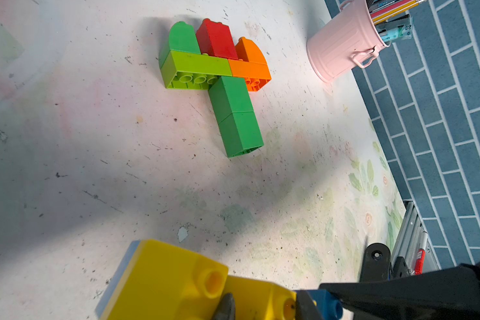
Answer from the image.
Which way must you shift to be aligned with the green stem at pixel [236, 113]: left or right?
Left, as far as I can tell.
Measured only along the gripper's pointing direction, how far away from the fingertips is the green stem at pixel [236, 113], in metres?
Something like 0.174 metres.
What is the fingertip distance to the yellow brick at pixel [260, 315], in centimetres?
I'd put it at 1.4 centimetres.
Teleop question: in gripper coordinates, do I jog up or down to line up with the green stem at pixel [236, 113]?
Move up.
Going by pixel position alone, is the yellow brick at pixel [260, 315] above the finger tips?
No.
